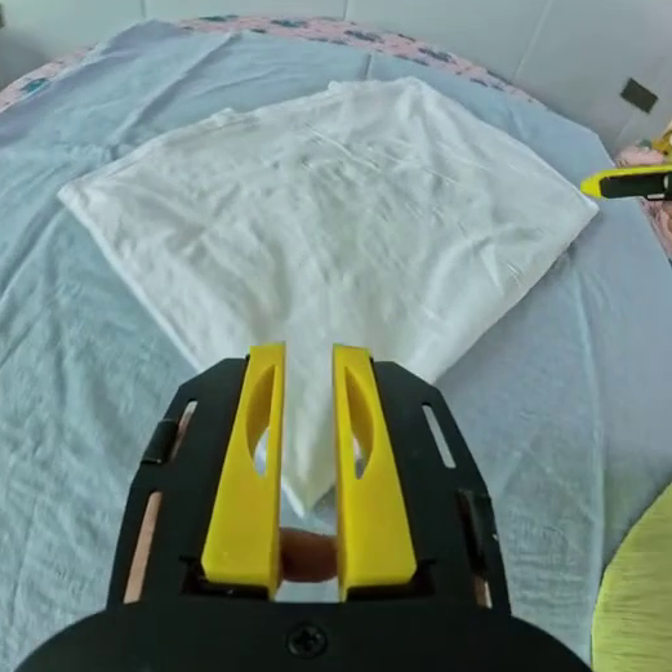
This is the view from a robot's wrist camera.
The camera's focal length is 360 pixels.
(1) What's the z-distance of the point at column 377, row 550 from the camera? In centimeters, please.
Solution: about 6 cm
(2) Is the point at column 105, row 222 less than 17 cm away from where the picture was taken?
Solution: no
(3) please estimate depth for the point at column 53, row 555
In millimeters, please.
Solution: about 213 mm
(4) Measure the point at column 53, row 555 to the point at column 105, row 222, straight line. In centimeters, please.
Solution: about 36 cm
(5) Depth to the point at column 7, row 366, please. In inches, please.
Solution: about 11 in
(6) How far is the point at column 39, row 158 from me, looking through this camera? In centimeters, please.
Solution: about 44 cm
